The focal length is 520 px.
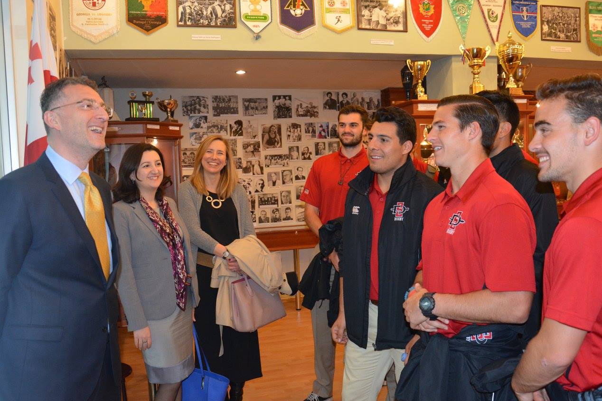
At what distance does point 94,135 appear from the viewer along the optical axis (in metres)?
1.94

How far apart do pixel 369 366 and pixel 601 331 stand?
1341 mm

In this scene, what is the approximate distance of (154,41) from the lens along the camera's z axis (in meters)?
4.83

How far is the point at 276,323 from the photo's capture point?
19.2ft

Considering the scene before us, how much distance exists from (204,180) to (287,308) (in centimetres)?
349

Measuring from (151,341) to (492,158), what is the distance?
74.7 inches

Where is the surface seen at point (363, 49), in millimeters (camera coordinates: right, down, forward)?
(631, -1514, 5259)

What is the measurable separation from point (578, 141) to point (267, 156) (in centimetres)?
654

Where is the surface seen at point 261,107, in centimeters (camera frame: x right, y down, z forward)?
(-57, -137, 777)

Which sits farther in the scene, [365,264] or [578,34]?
[578,34]

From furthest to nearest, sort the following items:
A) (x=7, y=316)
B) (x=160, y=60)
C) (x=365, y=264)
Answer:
(x=160, y=60), (x=365, y=264), (x=7, y=316)

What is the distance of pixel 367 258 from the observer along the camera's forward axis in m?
2.43

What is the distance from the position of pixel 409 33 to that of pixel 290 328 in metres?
3.33

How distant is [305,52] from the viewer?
517 centimetres

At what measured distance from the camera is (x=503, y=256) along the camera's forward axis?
5.25ft

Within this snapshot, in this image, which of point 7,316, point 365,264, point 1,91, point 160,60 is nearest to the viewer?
point 7,316

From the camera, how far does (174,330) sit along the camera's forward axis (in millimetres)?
2744

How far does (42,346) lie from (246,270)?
151 cm

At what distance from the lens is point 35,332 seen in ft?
5.53

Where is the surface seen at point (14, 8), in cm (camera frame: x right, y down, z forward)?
(-158, -106, 296)

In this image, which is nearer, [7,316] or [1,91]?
[7,316]

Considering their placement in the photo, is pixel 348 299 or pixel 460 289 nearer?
pixel 460 289

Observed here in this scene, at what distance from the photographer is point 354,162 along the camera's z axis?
3.59m
